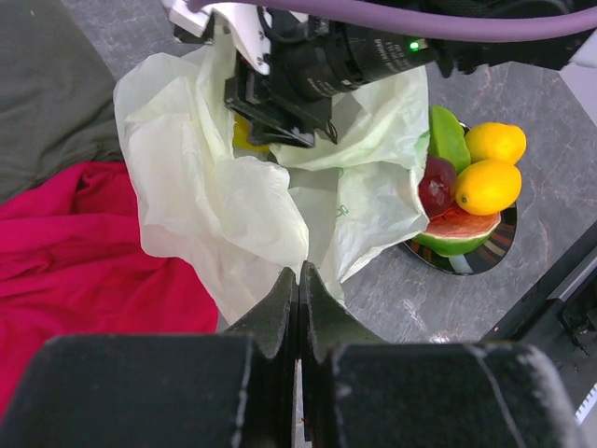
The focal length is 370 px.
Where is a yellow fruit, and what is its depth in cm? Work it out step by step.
Position in the image: (488, 186)
Opposite edges: (456, 187), (520, 187)
Apparent size = 520 - 456 = 64 px
Actual size ≈ 7.5 cm
Distance = focal length · actual size / apparent size = 370 · 7.5 / 64 = 43.4 cm
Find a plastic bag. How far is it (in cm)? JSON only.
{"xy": [245, 218], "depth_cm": 17.1}
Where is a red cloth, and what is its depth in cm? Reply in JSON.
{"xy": [77, 274], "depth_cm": 29.7}
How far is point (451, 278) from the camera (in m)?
0.46
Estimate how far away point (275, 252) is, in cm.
15.5
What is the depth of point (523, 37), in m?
0.16
